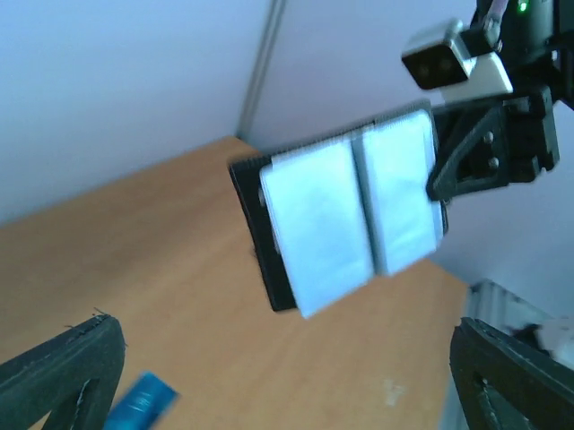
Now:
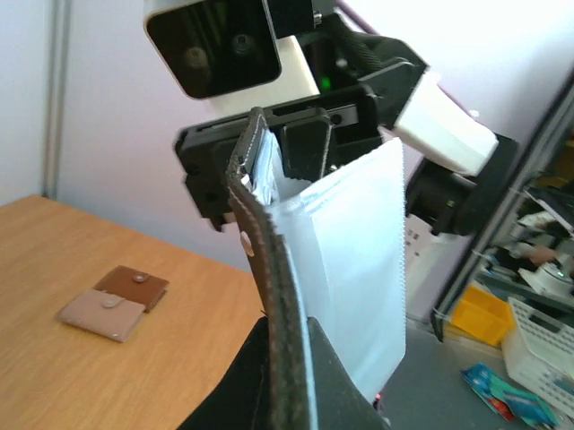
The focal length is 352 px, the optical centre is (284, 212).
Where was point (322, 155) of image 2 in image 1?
moved
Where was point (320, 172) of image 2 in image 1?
moved
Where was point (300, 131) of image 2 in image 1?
moved
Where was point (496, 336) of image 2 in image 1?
out of view
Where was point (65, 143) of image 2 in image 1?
[263, 92]
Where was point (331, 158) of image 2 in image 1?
moved
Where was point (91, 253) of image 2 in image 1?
hidden
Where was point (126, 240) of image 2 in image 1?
hidden
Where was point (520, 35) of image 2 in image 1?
out of view
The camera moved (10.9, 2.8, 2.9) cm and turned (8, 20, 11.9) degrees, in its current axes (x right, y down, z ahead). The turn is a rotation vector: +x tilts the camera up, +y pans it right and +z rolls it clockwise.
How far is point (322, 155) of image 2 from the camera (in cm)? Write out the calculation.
In image 1: it moved, so can't triangulate
Depth ≈ 14.4 cm
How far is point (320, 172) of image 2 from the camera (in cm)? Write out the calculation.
In image 1: it moved, so can't triangulate
Depth ≈ 14.1 cm
